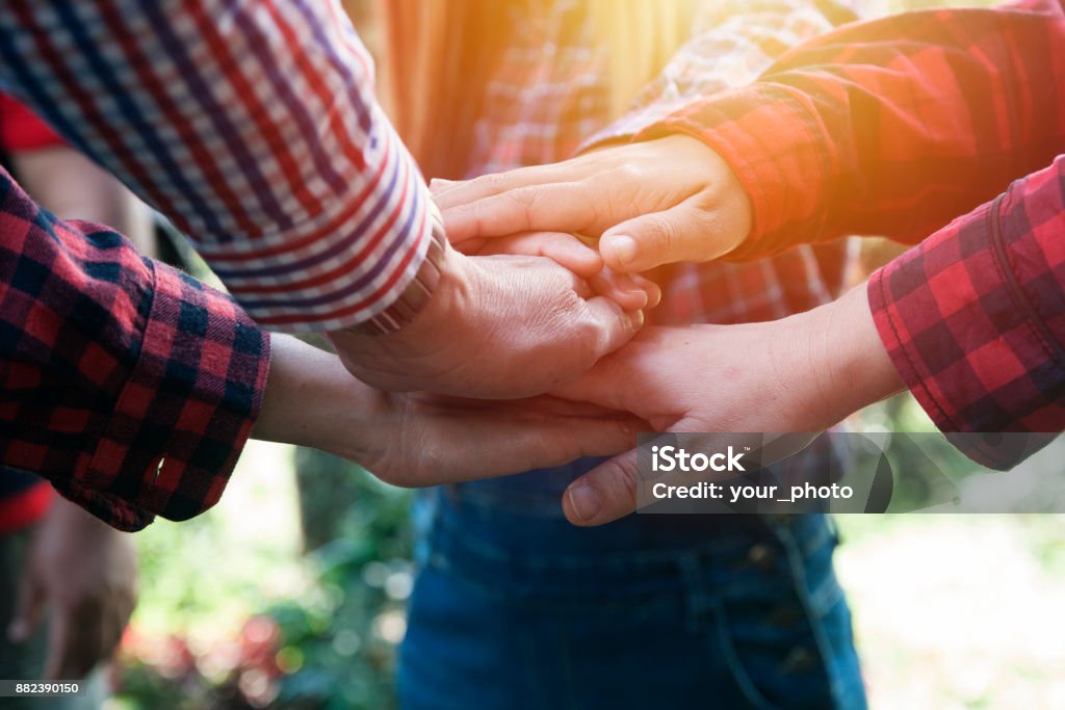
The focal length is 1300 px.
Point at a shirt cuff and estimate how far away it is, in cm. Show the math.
Pixel: (177, 409)
Endpoints: (128, 528), (224, 296)
Size in pixels = sqrt((224 - 128)**2 + (528 - 296)**2) = 251 px
True size ~ 11.5 cm
Distance from the camera = focal length * true size / size in pixels = 1300 * 11.5 / 251 = 59.6 cm
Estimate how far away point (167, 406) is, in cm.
58.8
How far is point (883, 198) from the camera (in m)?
0.649
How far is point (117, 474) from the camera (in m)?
0.588
